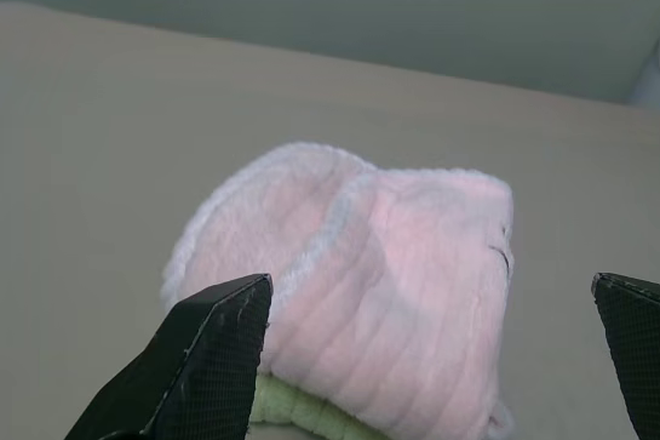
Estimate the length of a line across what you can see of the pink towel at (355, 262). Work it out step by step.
Actual span ≈ 12.5 cm
Edges: (216, 191), (499, 337)
Span in pixels = √((499 − 216)² + (337 − 191)²) = 318 px
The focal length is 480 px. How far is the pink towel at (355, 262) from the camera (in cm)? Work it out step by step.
Distance from the camera = focal length × actual span ÷ span in pixels = 480 × 12.5 ÷ 318 = 18.9 cm
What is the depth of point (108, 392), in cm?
6.3
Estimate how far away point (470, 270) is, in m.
0.203
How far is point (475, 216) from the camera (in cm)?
23.4
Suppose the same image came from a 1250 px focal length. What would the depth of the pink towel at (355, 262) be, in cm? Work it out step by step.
Distance from the camera = focal length × actual span ÷ span in pixels = 1250 × 12.5 ÷ 318 = 49.1 cm
